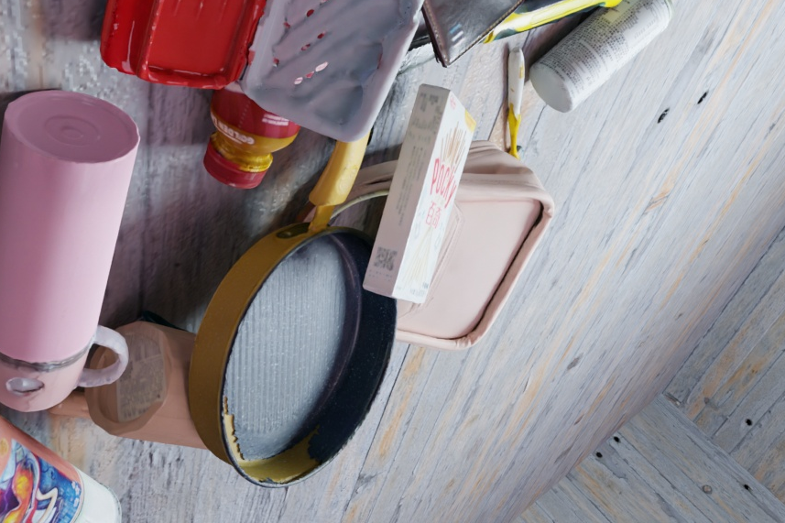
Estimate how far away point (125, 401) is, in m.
0.58
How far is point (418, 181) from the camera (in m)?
0.63
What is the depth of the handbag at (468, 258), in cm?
74.9
